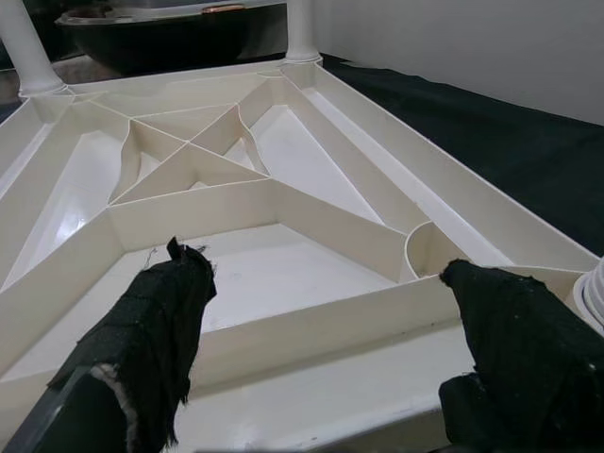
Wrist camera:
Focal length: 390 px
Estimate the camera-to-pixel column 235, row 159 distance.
about 12.9 inches
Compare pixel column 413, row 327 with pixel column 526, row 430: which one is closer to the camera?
pixel column 526, row 430
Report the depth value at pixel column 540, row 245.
about 7.3 inches
